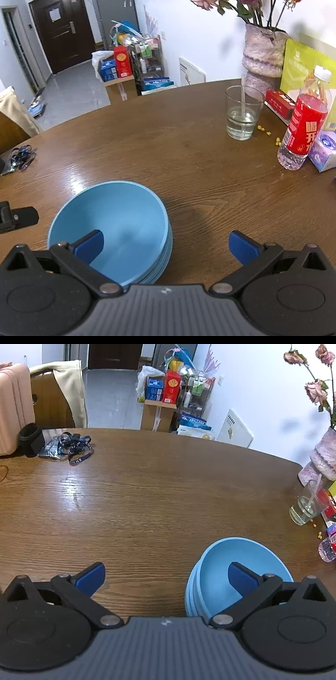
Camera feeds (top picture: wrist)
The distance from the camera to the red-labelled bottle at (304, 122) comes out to twenty-six centimetres.
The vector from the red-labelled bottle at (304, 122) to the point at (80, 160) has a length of forty-eight centimetres.
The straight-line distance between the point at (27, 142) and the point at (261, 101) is seventy centimetres.
